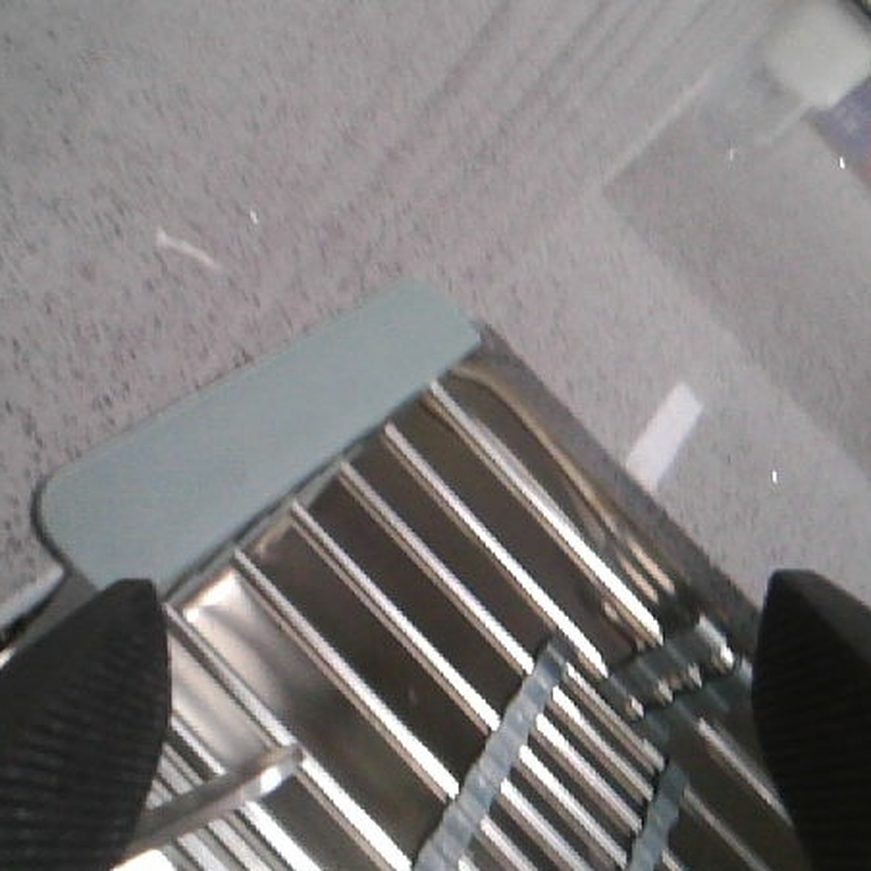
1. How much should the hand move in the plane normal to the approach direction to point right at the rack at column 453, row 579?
left: 0.3 cm, then down: 12.3 cm
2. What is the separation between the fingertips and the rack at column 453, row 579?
25.8 cm
